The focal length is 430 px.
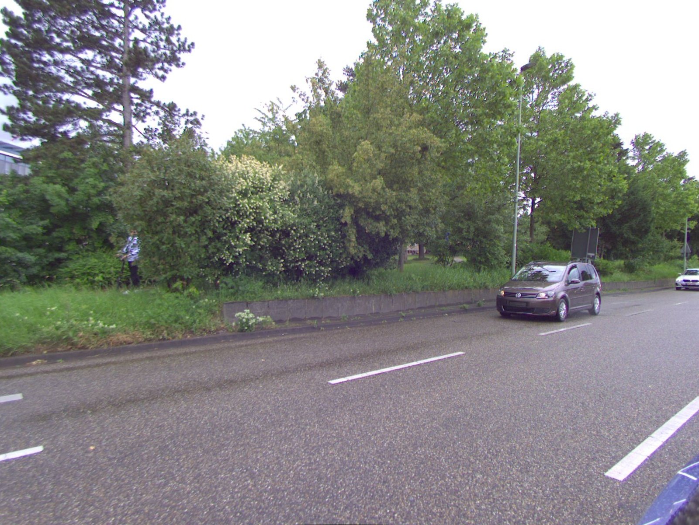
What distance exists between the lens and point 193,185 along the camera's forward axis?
853 centimetres

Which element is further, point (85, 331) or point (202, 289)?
point (202, 289)

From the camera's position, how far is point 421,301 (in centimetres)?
1289

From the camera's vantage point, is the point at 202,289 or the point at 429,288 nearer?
the point at 202,289

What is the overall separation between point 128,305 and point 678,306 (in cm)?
1825

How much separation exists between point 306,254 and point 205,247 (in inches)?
99.3

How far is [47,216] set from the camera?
14.9 m

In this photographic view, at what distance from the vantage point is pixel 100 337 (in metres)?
6.90

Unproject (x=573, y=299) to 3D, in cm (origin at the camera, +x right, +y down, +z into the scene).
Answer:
(613, 96, 1198)

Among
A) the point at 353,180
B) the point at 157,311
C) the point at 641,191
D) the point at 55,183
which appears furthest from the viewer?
the point at 641,191

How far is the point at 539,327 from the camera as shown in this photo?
10292 mm

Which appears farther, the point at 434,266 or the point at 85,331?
the point at 434,266

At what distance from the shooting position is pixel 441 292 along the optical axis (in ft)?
44.5

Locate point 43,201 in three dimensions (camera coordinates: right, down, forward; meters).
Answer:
(-10.52, -2.02, 14.76)

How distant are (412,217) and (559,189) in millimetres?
14373

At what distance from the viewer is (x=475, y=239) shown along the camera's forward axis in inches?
659

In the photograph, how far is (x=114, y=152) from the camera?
15645 mm

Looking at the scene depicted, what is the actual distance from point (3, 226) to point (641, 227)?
111 ft

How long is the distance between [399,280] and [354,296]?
1907 mm

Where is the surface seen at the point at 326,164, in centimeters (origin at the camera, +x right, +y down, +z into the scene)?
(-68, -271, 1247)

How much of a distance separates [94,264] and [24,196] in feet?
10.1

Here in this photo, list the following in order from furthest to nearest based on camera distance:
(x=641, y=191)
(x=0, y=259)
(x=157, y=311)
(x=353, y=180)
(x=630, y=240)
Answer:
(x=630, y=240)
(x=641, y=191)
(x=0, y=259)
(x=353, y=180)
(x=157, y=311)

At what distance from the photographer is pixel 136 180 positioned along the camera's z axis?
834 centimetres
